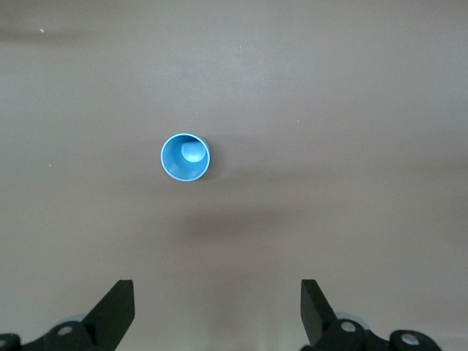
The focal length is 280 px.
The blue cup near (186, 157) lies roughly 41.3 cm from the fingertips.
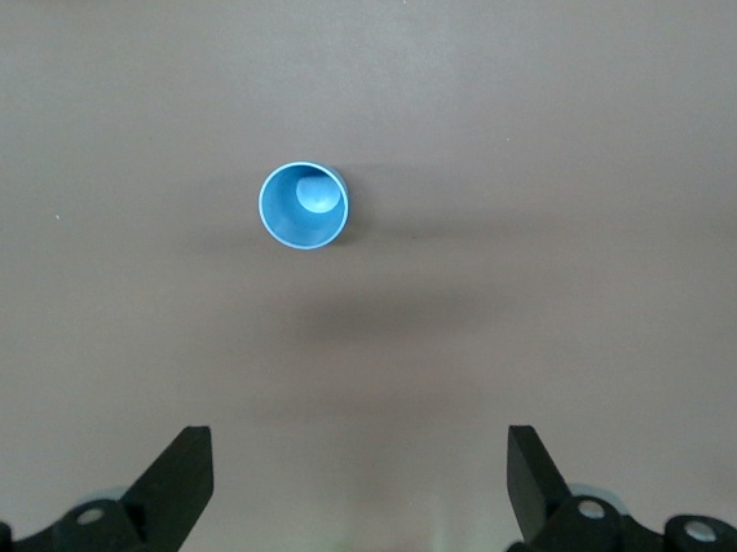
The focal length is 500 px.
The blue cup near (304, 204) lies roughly 40.0 cm from the fingertips.
